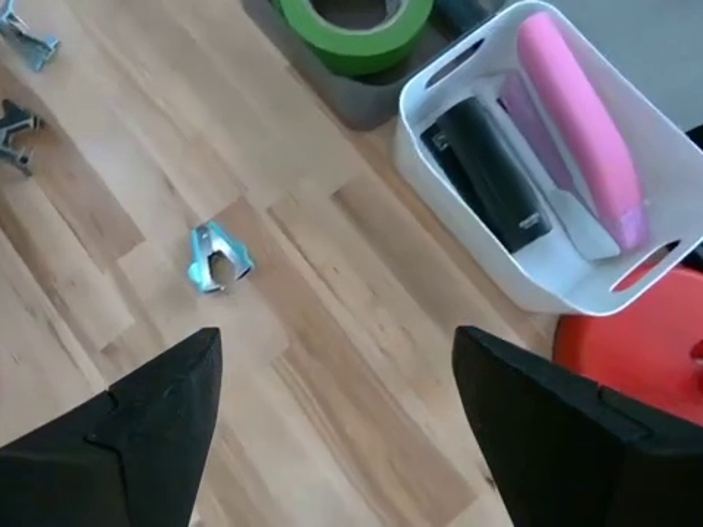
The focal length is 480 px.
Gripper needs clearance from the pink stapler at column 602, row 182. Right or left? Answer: Left
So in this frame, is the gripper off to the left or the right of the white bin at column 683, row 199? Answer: Left
